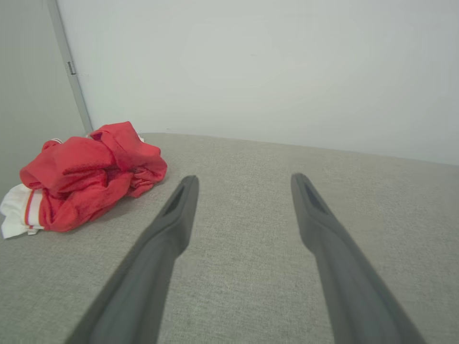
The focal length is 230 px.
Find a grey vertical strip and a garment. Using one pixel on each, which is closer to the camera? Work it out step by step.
Grey vertical strip: pixel (67, 50), depth ≈ 65.7 cm
Garment: pixel (86, 171), depth ≈ 27.0 cm
Depths: 27.0 < 65.7
Answer: garment
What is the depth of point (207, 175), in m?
0.365
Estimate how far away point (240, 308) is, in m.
0.197
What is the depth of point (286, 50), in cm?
58.8
